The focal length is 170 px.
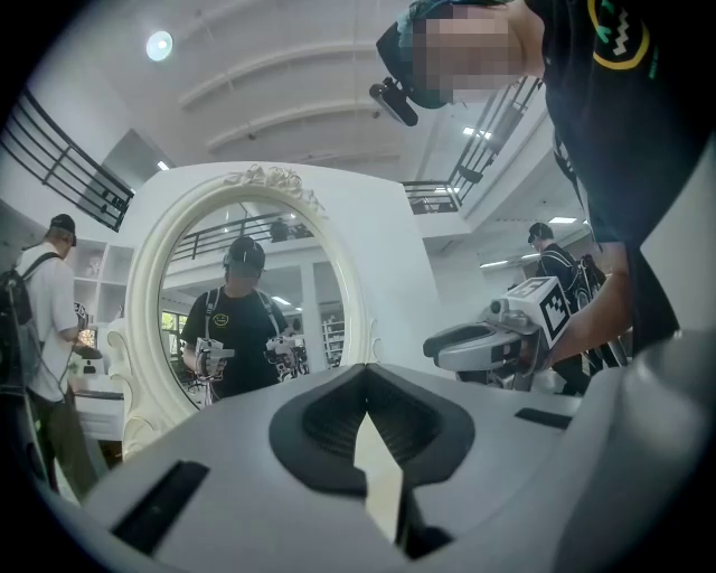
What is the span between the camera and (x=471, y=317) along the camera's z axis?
3275mm

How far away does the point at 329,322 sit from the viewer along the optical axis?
0.476 m

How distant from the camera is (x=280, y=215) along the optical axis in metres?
0.445

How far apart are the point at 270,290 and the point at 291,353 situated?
6.77 inches

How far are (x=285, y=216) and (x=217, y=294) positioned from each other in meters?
0.282

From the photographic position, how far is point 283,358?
37.8 centimetres

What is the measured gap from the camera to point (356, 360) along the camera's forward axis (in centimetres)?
45.3

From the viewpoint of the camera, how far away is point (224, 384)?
0.883ft

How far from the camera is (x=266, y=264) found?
41.8cm

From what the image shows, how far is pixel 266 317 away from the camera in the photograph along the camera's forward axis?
0.380 meters

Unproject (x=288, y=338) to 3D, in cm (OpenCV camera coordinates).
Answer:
(-18.1, 14.1, 40.1)

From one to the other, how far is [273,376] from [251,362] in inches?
2.48

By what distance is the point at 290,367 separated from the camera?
0.381 meters

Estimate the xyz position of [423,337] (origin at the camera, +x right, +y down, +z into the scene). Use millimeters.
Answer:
(281, 235, 692)

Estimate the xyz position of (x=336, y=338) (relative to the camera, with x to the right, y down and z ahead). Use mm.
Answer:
(-66, 158, 469)
